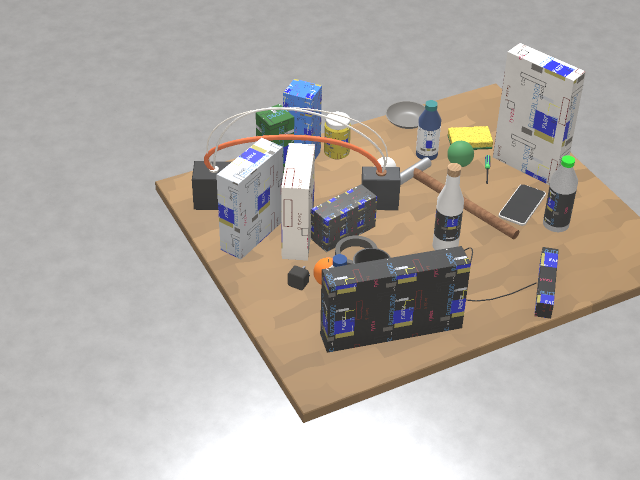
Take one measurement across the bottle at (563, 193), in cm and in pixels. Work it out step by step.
True span ≈ 5.9 cm
Edges: (548, 191), (574, 195)
Span in pixels = √((574 − 548)² + (195 − 191)²) = 26 px
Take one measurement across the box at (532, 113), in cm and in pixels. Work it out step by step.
True span ≈ 18.9 cm
Edges: (500, 107), (575, 122)
Span in pixels = √((575 − 500)² + (122 − 107)²) = 76 px
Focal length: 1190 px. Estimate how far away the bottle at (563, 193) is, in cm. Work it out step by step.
Depth = focal length × true span ÷ span in pixels = 1190 × 5.9 ÷ 26 = 270.0 cm
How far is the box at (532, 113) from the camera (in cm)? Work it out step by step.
Depth = focal length × true span ÷ span in pixels = 1190 × 18.9 ÷ 76 = 295.9 cm
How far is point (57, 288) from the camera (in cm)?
373.9
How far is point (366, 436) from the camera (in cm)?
331.5
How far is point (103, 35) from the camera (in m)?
4.853
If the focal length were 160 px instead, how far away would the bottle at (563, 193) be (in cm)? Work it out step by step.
Depth = focal length × true span ÷ span in pixels = 160 × 5.9 ÷ 26 = 36.3 cm
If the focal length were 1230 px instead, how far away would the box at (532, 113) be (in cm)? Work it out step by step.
Depth = focal length × true span ÷ span in pixels = 1230 × 18.9 ÷ 76 = 305.9 cm
